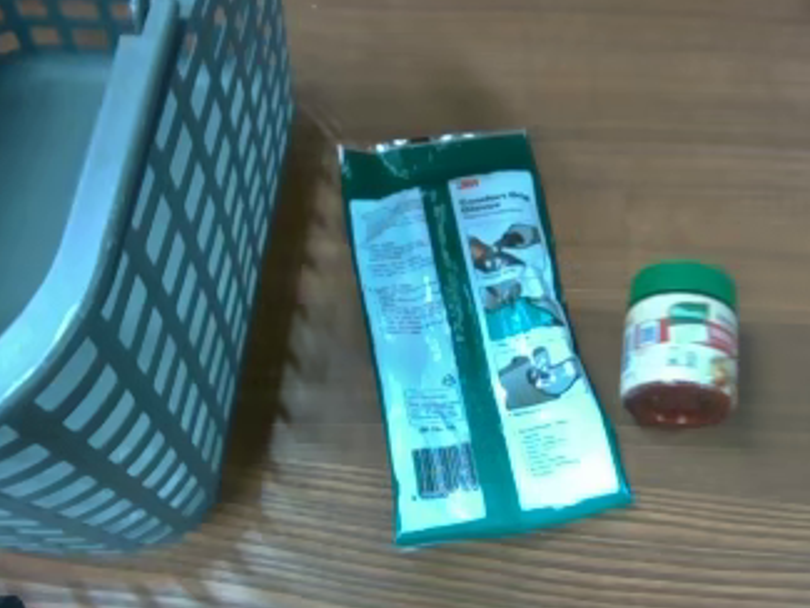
### From this photo, how wide is the teal packet in inches?
Approximately 4.8 inches

### Depth to the teal packet, please. [inches]
Approximately 19.0 inches

### What's the 3D distance the barcode at (x=442, y=464) to the teal packet at (x=497, y=429) in inches?
Approximately 1.5 inches

